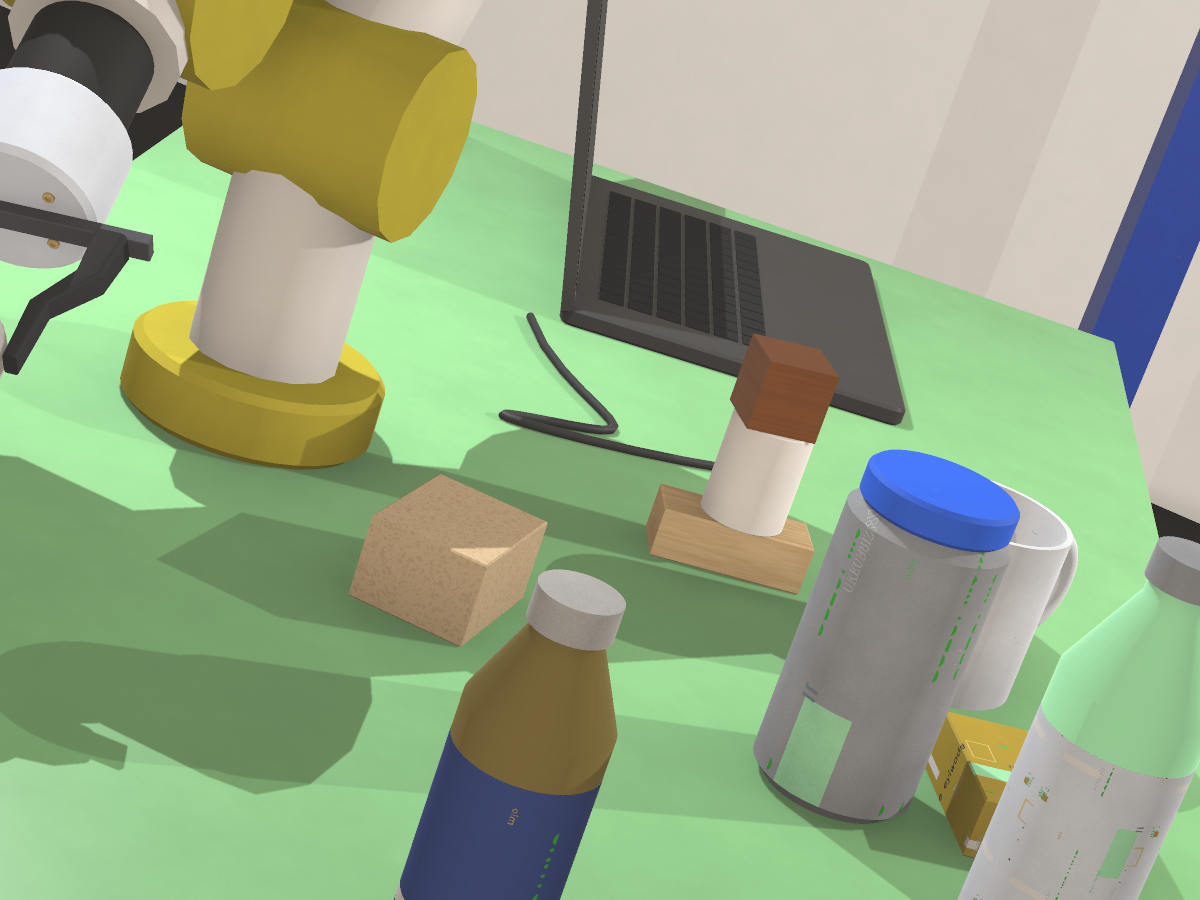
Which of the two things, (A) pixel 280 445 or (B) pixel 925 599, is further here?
(A) pixel 280 445

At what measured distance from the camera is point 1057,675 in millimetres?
934

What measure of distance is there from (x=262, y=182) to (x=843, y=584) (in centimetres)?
35.4

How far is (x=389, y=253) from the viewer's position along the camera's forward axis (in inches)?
61.92

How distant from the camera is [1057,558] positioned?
46.74 inches

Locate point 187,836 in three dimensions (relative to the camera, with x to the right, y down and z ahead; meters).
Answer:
(-0.146, 0.137, 0.890)

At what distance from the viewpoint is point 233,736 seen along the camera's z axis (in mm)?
965

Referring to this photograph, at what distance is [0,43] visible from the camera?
4900 mm

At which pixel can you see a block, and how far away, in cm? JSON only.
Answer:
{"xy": [725, 546], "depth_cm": 125.6}

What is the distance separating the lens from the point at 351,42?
1.163 metres

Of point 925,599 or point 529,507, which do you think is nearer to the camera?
point 925,599

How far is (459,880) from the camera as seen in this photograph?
2.703 ft

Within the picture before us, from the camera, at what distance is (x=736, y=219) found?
1.914 m

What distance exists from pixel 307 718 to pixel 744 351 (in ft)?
2.089

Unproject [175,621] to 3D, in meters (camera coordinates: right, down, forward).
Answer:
(-0.175, 0.071, 1.036)

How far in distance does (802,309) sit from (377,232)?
1.868 feet

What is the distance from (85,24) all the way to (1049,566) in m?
0.505

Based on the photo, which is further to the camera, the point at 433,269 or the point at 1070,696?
the point at 433,269

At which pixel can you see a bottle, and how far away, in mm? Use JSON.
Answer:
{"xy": [523, 755], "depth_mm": 805}
